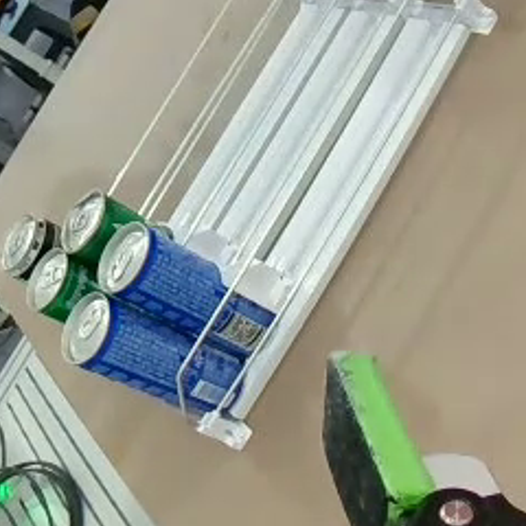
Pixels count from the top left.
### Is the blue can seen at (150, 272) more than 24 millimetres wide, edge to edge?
Yes

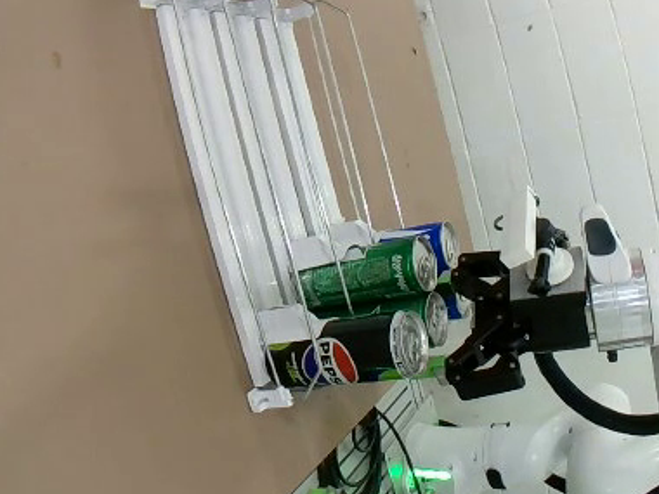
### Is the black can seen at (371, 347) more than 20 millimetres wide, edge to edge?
Yes

